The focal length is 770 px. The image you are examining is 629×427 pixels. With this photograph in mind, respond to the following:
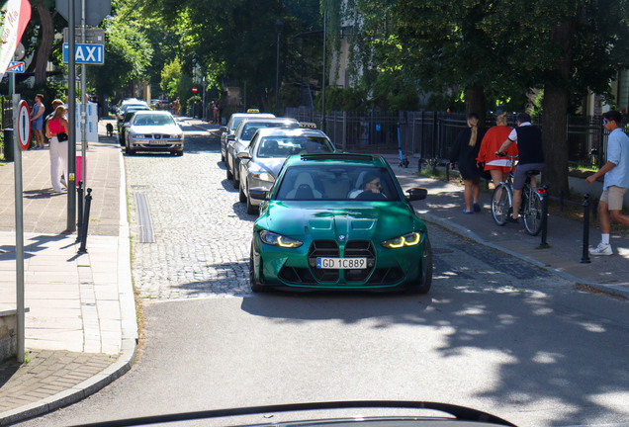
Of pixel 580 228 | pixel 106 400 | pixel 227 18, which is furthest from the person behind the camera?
pixel 227 18

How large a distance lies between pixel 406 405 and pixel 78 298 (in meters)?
5.85

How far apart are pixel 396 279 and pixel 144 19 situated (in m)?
41.8

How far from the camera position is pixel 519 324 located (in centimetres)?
705

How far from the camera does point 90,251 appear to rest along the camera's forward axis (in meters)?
10.2

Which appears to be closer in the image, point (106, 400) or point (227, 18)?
point (106, 400)

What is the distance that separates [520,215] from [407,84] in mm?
5214

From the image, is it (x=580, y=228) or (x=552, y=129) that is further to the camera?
(x=552, y=129)

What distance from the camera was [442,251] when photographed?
440 inches

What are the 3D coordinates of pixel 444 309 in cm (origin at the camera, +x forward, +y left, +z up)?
(766, -129, -95)

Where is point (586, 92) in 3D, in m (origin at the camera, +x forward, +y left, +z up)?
(16.91, -5.95, 2.64)

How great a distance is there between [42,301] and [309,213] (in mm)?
2849

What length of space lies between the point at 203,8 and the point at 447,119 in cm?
2350

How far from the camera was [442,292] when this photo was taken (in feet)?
28.0

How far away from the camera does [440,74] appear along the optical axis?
50.9ft

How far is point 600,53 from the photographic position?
1625 cm

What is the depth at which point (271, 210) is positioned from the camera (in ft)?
28.5

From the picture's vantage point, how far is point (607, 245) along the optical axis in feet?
33.6

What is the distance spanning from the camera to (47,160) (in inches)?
904

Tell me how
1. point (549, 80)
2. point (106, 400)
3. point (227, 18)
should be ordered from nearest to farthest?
point (106, 400) → point (549, 80) → point (227, 18)

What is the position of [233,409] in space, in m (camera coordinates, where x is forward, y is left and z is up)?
(2.32, 0.24, -0.59)

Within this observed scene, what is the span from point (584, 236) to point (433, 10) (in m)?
6.26

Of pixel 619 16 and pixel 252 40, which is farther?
pixel 252 40
